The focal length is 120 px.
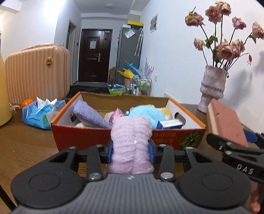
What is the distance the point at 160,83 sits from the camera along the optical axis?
5.469ft

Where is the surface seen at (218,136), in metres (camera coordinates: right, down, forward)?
(0.119, 0.036, 0.137)

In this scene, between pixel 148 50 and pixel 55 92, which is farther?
pixel 148 50

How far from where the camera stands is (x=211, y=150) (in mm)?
270

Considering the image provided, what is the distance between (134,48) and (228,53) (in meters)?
2.68

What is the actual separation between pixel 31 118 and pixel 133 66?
2451 mm

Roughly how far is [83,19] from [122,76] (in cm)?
293.6

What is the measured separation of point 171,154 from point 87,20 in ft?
16.10

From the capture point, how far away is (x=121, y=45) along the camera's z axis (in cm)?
257.7

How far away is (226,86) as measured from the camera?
596mm

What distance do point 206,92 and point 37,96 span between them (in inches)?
28.30

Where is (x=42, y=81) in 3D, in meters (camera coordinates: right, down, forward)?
(-0.317, -0.102, 0.348)

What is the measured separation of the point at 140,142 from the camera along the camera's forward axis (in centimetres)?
11.8

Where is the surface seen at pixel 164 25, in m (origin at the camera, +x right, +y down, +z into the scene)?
(0.475, -1.235, 1.439)

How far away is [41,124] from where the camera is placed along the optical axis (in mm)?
262

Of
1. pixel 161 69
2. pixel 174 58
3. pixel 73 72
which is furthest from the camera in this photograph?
pixel 73 72

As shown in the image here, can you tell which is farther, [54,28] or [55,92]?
[54,28]

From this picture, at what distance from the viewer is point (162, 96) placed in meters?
1.60

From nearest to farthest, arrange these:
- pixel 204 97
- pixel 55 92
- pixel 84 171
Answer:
pixel 84 171 → pixel 55 92 → pixel 204 97

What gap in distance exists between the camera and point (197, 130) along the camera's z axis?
23.1 cm

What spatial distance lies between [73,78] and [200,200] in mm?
4389

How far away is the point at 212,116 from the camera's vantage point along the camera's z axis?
0.586ft

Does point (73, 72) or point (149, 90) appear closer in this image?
point (149, 90)
